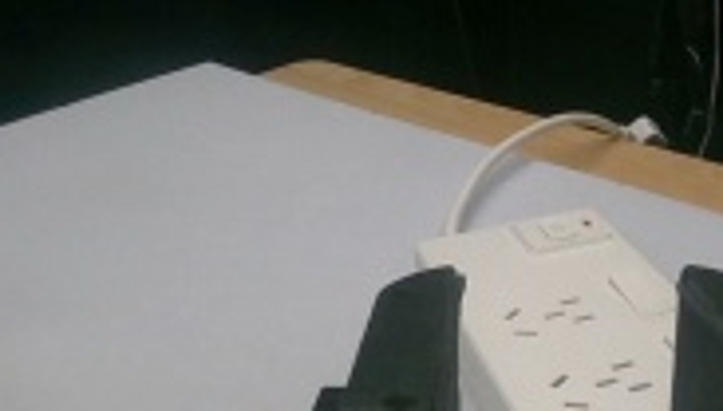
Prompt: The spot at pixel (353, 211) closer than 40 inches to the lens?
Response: yep

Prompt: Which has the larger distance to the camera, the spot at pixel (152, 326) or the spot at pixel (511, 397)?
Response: spot at pixel (152, 326)

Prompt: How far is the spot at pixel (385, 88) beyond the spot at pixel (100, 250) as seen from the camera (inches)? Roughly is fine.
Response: 10

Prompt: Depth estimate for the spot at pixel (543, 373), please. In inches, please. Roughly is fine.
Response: 11

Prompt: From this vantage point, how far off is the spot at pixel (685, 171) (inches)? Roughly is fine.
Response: 20

